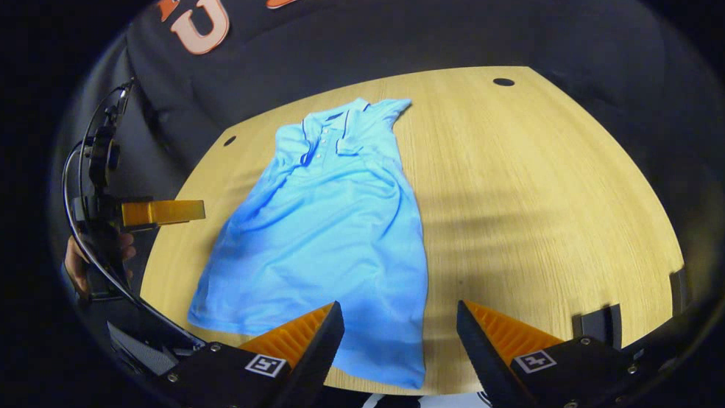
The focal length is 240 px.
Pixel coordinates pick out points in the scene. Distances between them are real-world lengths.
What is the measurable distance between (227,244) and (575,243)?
1.516 ft

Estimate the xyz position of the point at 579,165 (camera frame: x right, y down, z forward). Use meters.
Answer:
(0.292, -0.062, 0.215)

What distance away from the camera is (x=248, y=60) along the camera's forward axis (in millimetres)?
520

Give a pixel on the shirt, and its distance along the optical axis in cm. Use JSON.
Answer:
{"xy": [333, 227], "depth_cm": 28.8}

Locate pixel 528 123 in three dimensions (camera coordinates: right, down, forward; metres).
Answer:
(0.268, -0.154, 0.295)

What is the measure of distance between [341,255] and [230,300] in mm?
182

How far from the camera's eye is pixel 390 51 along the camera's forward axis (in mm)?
482

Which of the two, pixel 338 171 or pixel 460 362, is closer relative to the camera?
pixel 460 362

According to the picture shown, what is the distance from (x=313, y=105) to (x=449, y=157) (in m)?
0.450

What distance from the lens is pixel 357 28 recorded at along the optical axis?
1.388 feet

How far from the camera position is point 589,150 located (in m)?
0.219

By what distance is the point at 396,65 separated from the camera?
52.6 centimetres

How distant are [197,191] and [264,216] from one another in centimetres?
36.5

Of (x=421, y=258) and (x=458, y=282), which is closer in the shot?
(x=458, y=282)

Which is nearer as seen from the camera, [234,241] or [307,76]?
[234,241]

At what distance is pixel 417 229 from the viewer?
247 millimetres

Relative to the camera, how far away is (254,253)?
0.988 feet

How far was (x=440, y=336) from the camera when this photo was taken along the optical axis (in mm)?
171
